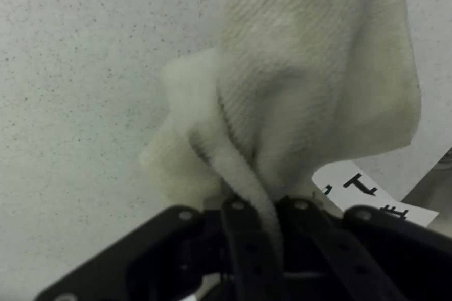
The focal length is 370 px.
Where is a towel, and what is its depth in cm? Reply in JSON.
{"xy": [294, 98], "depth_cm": 13.6}
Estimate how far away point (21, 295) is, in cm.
44.1
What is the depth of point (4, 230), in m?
0.383
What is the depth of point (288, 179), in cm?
14.7
